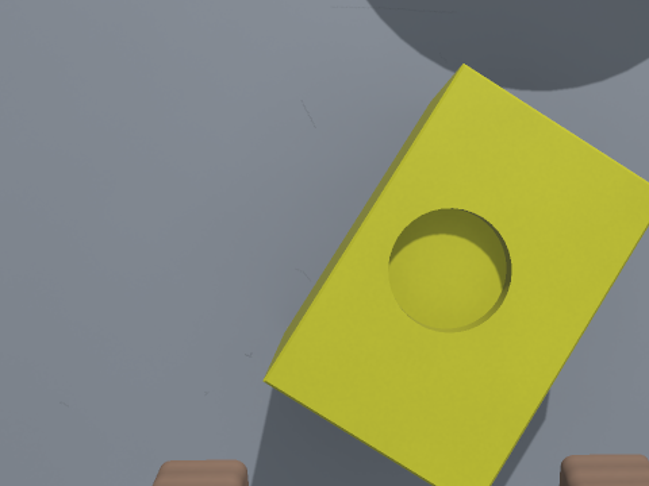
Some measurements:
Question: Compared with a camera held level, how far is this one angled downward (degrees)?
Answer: 87

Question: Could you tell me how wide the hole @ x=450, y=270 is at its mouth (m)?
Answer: 0.02

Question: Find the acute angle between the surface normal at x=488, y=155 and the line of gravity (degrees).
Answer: 0

